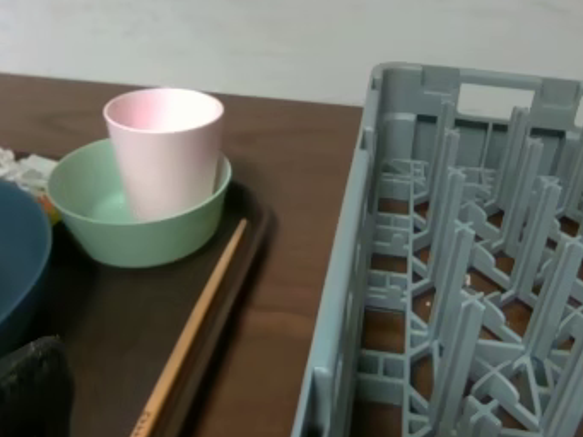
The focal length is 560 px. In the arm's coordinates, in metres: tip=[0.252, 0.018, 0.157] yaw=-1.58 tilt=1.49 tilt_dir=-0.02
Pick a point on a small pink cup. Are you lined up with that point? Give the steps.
Small pink cup: pixel (163, 147)
Spot straight below the gripper: below the image
Offset right in the image ≈ -0.102 m
Offset up in the image ≈ 0.238 m
Image right, in the arm's axes = (cos(yaw), sin(yaw)) = (cos(-1.58), sin(-1.58)) = (-0.009, -1.000)
Image up, in the arm's axes = (-sin(yaw), cos(yaw)) = (1.000, -0.009)
Move = offset right * image right + offset up * image up = -0.102 * (-0.009, -1.000) + 0.238 * (1.000, -0.009) = (0.239, 0.100) m
Goal = tip + move = (0.252, 0.018) + (0.239, 0.100) = (0.491, 0.118) m
Distance to move = sqrt(0.239^2 + 0.100^2) = 0.259 m
Lined up (within 0.02 m)? 0.259 >= 0.02, so no
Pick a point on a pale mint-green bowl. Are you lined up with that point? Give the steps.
Pale mint-green bowl: pixel (141, 241)
Spot straight below the gripper: below the image
Offset right in the image ≈ -0.114 m
Offset up in the image ≈ 0.211 m
Image right, in the arm's axes = (cos(yaw), sin(yaw)) = (cos(-1.58), sin(-1.58)) = (-0.009, -1.000)
Image up, in the arm's axes = (-sin(yaw), cos(yaw)) = (1.000, -0.009)
Move = offset right * image right + offset up * image up = -0.114 * (-0.009, -1.000) + 0.211 * (1.000, -0.009) = (0.212, 0.112) m
Goal = tip + move = (0.252, 0.018) + (0.212, 0.112) = (0.464, 0.130) m
Distance to move = sqrt(0.212^2 + 0.112^2) = 0.240 m
Lined up (within 0.02 m)? 0.240 >= 0.02, so no
